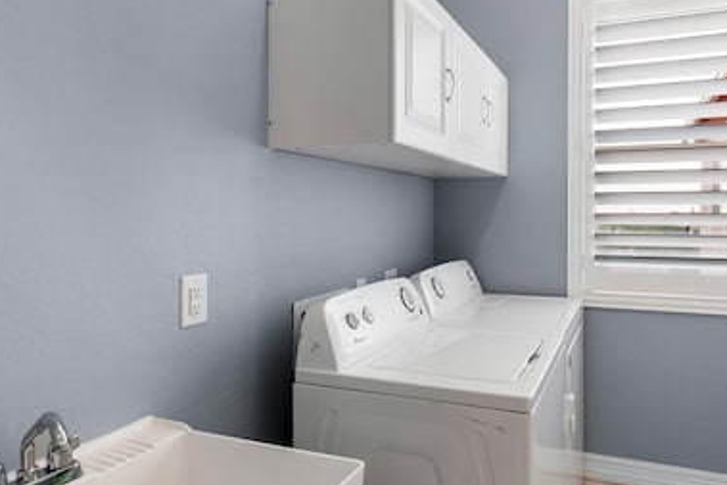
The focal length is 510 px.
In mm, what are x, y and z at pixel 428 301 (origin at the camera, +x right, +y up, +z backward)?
(276, -231, -2022)

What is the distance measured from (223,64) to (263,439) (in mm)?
1062

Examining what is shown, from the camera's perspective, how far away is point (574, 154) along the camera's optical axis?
234 centimetres

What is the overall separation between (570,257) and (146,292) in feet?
6.20

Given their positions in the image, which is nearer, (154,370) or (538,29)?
(154,370)

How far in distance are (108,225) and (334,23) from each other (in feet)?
2.48

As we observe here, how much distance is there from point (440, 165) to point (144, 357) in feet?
4.09

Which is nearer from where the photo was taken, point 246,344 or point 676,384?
point 246,344

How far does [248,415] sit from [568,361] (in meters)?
1.11

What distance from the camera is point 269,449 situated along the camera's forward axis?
3.64 ft

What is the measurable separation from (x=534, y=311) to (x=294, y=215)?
1124 millimetres

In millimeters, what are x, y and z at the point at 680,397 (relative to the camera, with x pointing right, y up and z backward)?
(1479, -724, -2201)

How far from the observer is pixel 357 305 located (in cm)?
159

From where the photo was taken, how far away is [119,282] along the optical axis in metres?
1.18

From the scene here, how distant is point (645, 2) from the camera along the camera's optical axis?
2148 millimetres

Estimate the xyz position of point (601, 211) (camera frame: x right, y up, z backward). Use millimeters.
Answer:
(1176, 150, -2322)

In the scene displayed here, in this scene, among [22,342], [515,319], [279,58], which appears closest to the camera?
[22,342]

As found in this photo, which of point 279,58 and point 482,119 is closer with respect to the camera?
point 279,58

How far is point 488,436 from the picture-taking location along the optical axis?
123cm

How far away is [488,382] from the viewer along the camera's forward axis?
1.29 meters

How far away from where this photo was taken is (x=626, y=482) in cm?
233

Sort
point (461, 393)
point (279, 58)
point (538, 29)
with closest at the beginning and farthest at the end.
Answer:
1. point (461, 393)
2. point (279, 58)
3. point (538, 29)

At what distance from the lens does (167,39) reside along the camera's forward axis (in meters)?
1.24
